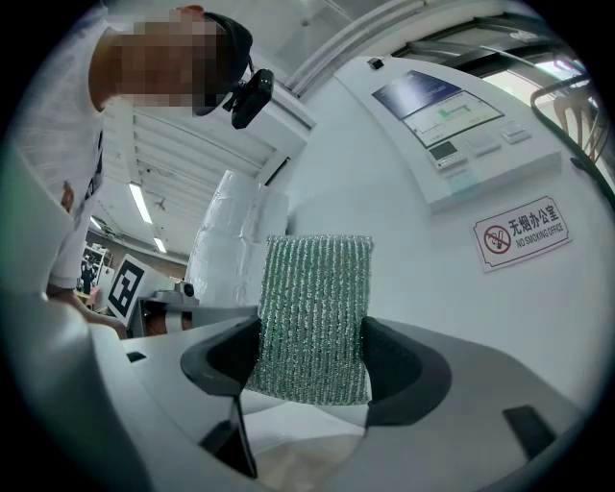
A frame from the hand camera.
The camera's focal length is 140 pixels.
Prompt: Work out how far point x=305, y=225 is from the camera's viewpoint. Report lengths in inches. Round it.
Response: Approx. 28 inches

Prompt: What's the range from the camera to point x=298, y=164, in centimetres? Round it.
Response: Approx. 108 centimetres

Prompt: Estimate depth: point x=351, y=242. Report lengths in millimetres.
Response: Approx. 94 millimetres

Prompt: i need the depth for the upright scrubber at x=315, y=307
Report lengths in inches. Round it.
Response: Approx. 3 inches

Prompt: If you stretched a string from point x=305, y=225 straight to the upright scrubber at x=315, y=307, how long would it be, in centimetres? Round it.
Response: Approx. 66 centimetres

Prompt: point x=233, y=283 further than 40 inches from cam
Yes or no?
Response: No

